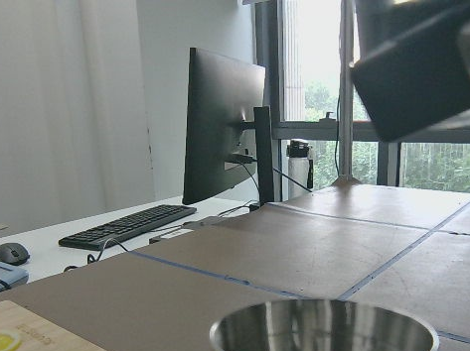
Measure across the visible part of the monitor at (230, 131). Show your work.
True span ≈ 31.0 cm
Edges: (228, 188), (234, 59)
Apparent span = √((234 − 228)² + (188 − 59)²) = 129 px
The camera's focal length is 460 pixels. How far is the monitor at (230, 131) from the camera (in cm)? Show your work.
Depth = focal length × true span ÷ apparent span = 460 × 31.0 ÷ 129 = 110.5 cm
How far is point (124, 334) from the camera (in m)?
0.510
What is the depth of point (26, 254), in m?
1.077
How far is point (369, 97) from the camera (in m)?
0.115
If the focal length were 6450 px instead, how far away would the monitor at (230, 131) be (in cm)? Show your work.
Depth = focal length × true span ÷ apparent span = 6450 × 31.0 ÷ 129 = 1550.0 cm
